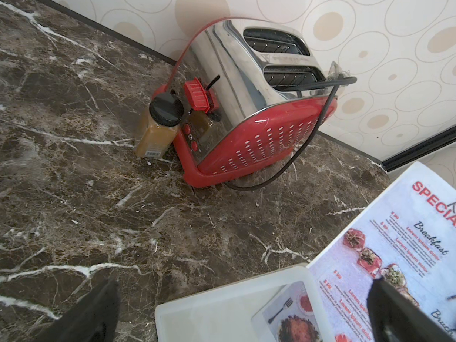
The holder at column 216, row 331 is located 18.7cm from the end effector's fingertips.
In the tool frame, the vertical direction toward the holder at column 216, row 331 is down.
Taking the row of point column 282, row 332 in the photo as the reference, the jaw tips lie above it.
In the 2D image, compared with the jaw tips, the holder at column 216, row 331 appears lower.
